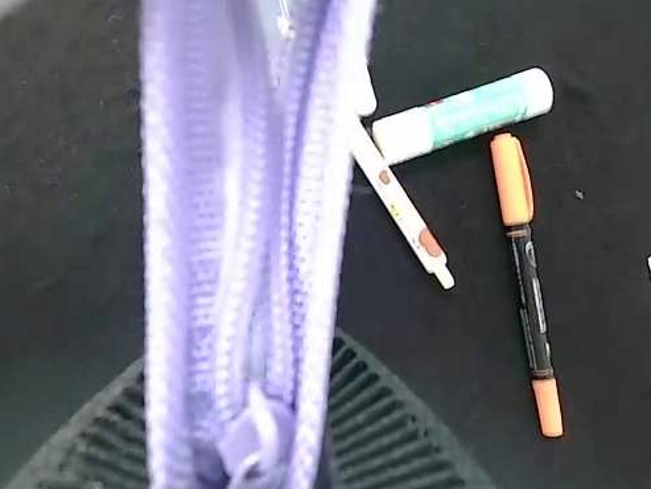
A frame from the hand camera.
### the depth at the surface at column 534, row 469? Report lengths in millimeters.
287 millimeters.

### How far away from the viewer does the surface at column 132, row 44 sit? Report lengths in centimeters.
26 centimeters.

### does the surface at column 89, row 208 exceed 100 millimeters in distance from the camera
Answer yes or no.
Yes.

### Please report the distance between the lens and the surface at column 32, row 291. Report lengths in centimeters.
25 centimeters.

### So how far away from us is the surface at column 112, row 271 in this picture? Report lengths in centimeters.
26 centimeters.

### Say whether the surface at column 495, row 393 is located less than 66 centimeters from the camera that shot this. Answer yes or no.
Yes.

